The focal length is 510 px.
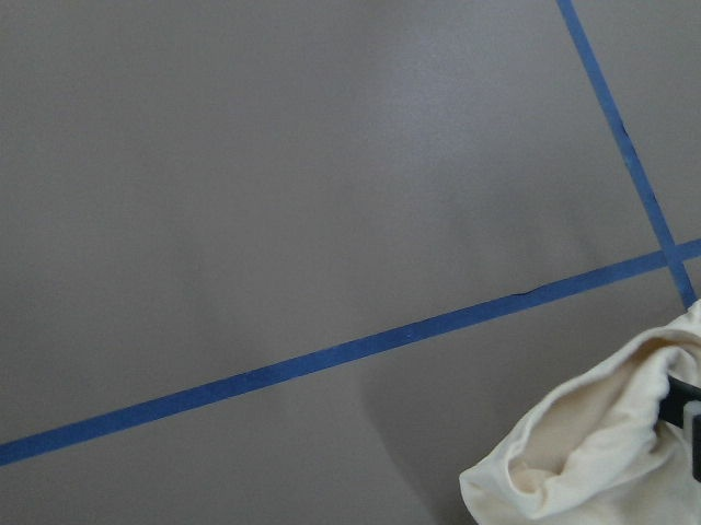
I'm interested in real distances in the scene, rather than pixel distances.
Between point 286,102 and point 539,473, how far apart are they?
0.238 m

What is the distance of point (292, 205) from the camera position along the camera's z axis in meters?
0.285

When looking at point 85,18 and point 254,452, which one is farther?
point 85,18

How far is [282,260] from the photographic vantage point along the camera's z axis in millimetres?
278

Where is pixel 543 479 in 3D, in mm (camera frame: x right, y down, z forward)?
(90, 100, 238)

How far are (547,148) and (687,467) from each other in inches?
7.36

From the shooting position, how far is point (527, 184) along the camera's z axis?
0.989ft

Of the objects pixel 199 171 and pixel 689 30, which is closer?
pixel 199 171

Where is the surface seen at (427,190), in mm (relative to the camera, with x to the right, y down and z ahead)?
(44, -43, 294)

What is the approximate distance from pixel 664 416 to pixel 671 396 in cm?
1.0

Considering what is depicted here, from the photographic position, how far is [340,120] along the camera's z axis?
0.976 ft

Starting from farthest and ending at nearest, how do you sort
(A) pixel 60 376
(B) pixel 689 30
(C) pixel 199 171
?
(B) pixel 689 30, (C) pixel 199 171, (A) pixel 60 376

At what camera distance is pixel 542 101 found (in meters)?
0.313

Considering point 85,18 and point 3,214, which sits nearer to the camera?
point 3,214

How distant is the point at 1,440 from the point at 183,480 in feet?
0.293

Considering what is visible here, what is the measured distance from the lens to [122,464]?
25.0 centimetres

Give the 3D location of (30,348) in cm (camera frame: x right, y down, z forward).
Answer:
(-16.1, 4.2, 25.4)

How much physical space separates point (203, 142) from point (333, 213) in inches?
3.29

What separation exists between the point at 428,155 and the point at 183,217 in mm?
143

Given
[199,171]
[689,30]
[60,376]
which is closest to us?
[60,376]

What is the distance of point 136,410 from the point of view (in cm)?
25.6

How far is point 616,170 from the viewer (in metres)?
0.309

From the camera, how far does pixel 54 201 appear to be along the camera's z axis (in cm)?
27.2
